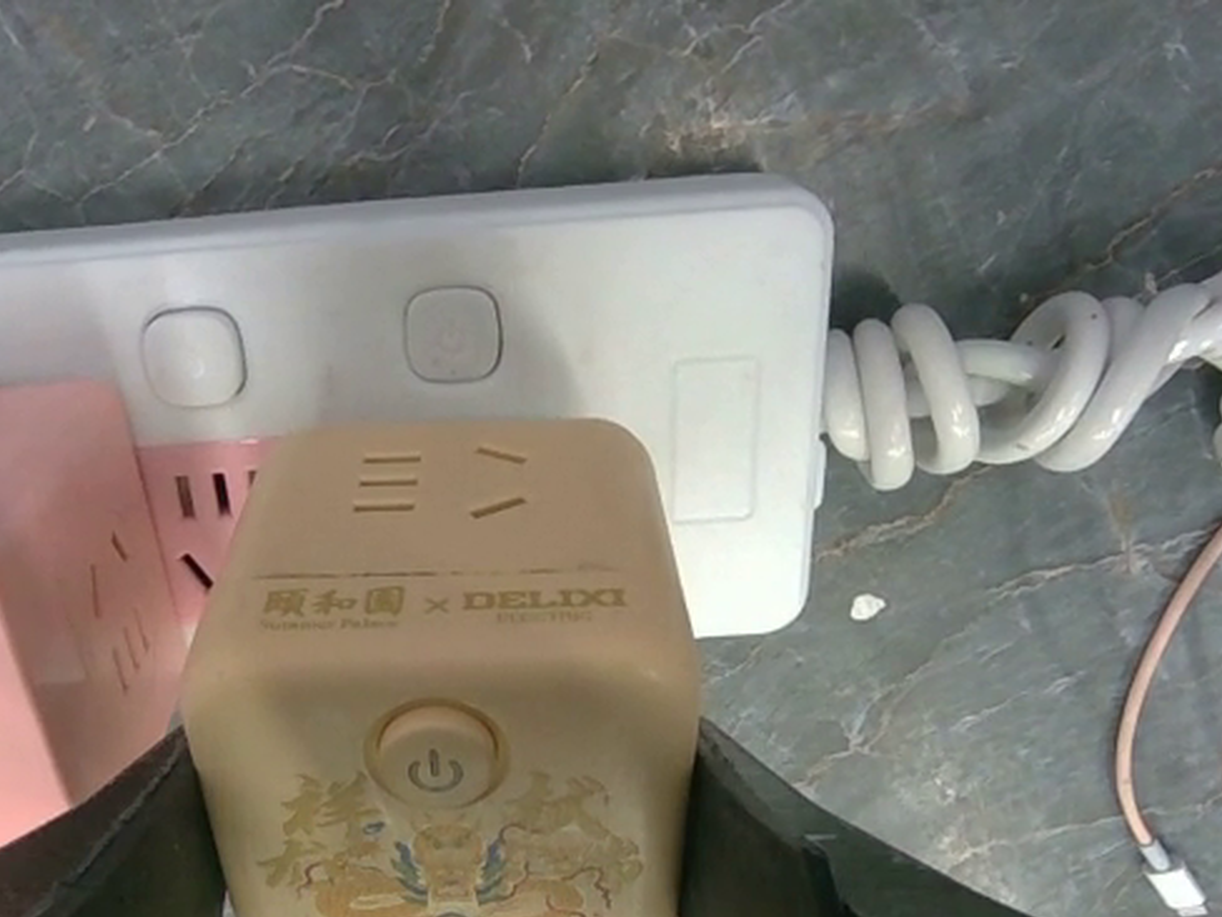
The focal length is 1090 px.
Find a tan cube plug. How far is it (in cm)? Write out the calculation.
Location: (446, 670)
Opposite edges: (183, 708), (699, 698)
Span in pixels = sqrt((699 - 183)^2 + (708 - 698)^2) = 516 px
Physical span ≈ 5.6 cm
Depth = focal length * physical span / span in pixels = 1090 * 5.6 / 516 = 11.8 cm
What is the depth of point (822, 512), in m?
0.221
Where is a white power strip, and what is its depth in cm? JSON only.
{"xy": [617, 301], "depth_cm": 17.1}
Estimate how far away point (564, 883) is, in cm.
12.6
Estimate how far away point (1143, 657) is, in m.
0.238
